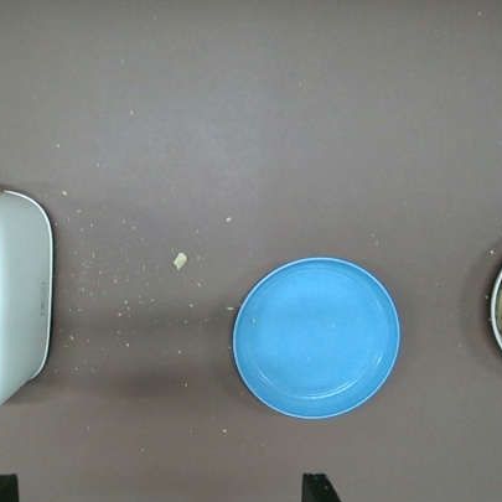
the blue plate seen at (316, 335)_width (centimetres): 20
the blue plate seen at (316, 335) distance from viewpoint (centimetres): 59
